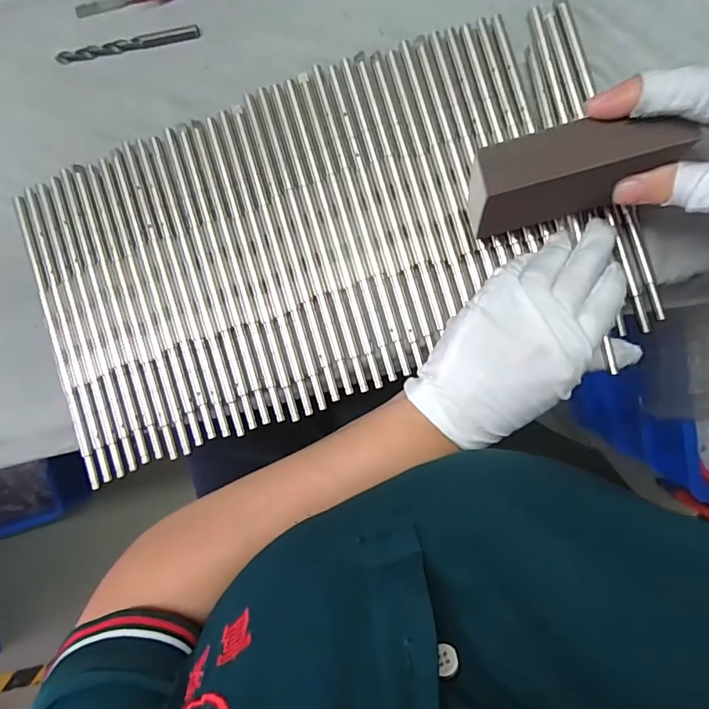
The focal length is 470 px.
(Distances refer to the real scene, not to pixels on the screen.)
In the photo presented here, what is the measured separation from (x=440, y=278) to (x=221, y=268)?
147mm

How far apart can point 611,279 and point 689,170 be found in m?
0.067

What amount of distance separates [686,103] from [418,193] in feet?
0.477

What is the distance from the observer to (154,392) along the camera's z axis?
1.062 feet

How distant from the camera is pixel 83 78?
33.4 centimetres

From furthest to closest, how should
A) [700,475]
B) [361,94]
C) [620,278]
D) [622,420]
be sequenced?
[622,420] → [700,475] → [361,94] → [620,278]

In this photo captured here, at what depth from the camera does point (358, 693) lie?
0.534 feet

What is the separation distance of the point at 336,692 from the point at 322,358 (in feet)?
0.617

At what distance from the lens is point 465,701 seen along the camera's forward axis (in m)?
0.156

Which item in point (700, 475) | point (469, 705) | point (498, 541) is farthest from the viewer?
point (700, 475)

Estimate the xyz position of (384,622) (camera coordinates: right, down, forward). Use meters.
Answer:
(0.012, 0.103, 0.180)

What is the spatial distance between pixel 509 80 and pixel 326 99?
11.8 cm

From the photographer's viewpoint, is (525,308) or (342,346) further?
(342,346)

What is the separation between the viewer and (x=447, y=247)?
0.993ft

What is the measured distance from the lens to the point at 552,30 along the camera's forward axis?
295 mm

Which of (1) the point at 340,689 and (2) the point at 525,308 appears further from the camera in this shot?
(2) the point at 525,308

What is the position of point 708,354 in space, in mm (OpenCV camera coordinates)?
(408, 0, 538)

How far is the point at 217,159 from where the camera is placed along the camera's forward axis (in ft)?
1.050

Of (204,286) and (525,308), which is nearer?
(525,308)

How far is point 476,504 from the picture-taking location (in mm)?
218

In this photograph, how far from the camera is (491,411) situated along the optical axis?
0.854ft

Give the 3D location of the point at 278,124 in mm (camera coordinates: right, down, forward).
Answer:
(-51, -155, 314)

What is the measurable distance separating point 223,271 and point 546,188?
0.215 meters
